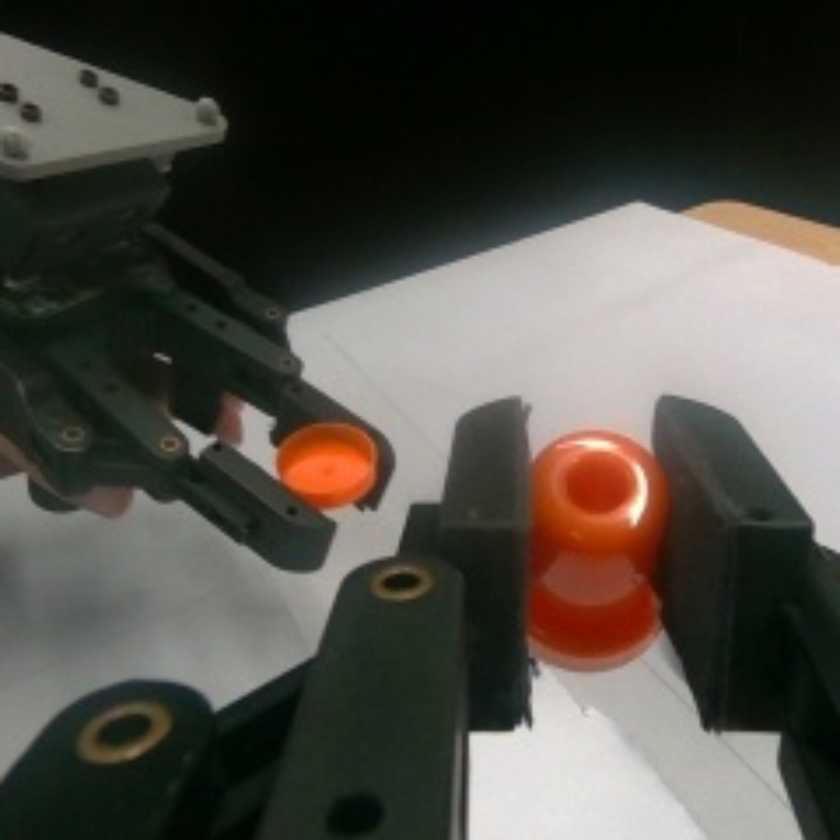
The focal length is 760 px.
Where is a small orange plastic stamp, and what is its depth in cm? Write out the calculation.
Position in the image: (600, 491)
Opposite edges: (594, 670), (602, 432)
Size in pixels = √((602 − 594)² + (670 − 432)²) = 238 px
Physical size ≈ 3.0 cm
Distance from the camera = focal length × physical size / size in pixels = 760 × 3.0 / 238 = 9.6 cm
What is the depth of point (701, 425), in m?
0.095
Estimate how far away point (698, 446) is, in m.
0.090
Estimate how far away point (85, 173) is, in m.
0.183
